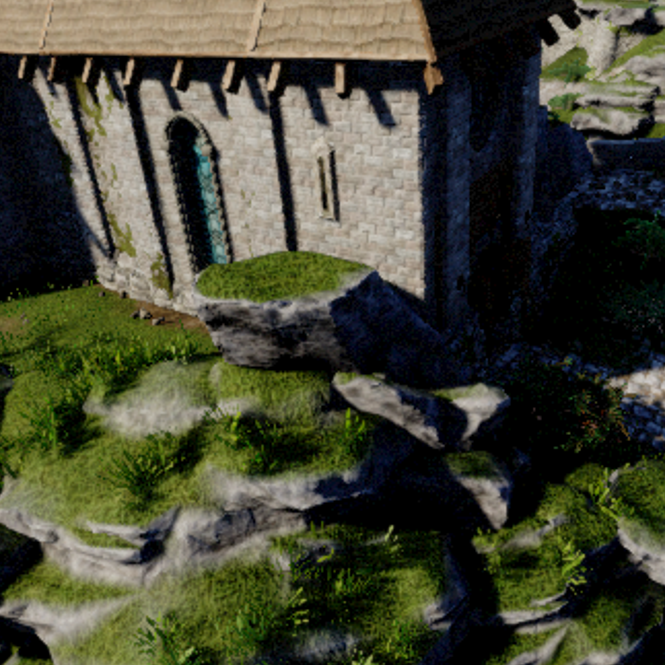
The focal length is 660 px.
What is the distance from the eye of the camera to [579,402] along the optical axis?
1242cm

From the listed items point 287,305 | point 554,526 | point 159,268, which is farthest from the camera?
point 159,268

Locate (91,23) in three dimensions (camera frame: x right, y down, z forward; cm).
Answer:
(-498, -644, 1352)

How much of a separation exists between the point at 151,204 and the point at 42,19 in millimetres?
4619

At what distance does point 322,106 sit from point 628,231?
1097cm

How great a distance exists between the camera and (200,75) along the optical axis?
503 inches

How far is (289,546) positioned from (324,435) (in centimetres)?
165

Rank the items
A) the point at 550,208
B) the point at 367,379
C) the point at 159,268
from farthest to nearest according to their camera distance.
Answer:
1. the point at 550,208
2. the point at 159,268
3. the point at 367,379

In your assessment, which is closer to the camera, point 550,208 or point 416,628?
point 416,628

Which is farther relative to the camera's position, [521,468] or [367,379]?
[521,468]

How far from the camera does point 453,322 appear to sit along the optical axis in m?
13.2

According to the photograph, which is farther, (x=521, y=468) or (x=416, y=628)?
(x=521, y=468)

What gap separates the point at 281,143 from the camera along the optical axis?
12480 millimetres

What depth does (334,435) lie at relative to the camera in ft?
33.2

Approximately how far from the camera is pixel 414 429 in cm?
1086

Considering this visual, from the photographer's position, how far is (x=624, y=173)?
21.9 metres

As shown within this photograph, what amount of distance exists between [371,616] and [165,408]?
14.6 feet

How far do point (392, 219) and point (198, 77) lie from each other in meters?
4.86

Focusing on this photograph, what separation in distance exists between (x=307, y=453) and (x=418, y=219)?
457 centimetres

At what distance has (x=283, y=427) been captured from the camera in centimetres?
1020

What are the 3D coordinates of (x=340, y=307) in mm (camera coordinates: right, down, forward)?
(135, -383, 9641)

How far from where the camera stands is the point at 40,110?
16.2 meters

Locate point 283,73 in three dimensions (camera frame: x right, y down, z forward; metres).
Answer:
(-0.83, -4.47, 11.13)
